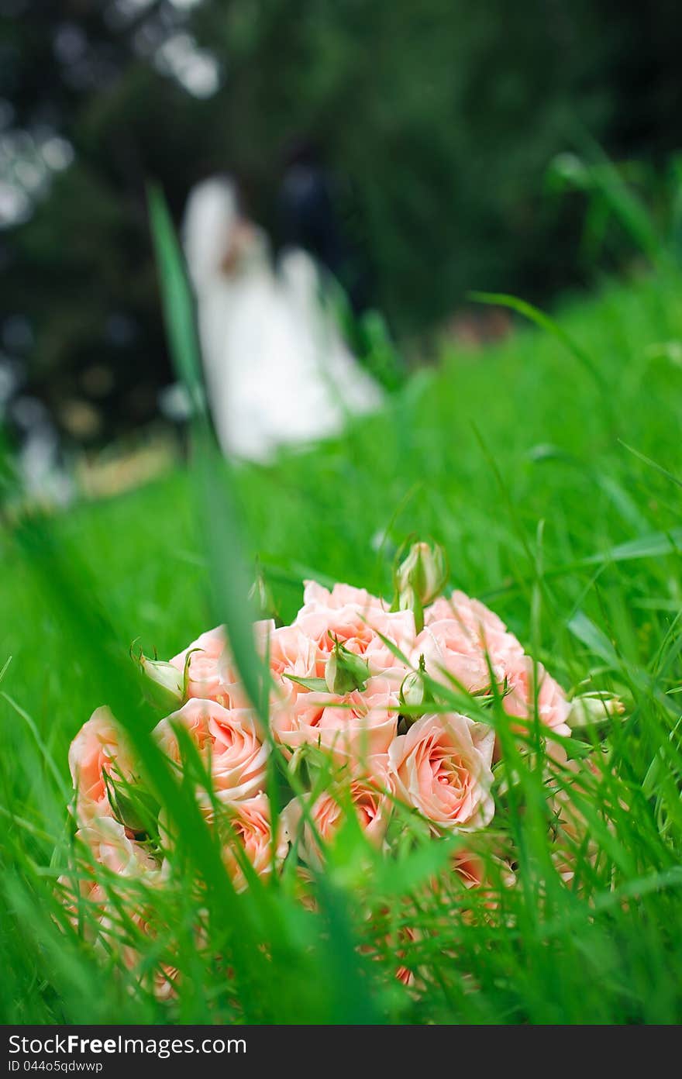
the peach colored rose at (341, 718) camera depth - 43.7cm
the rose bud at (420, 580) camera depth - 50.2cm
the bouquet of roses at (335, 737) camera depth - 40.8cm
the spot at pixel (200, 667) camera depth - 46.8cm
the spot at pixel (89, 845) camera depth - 43.6cm
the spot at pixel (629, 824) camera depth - 40.6cm
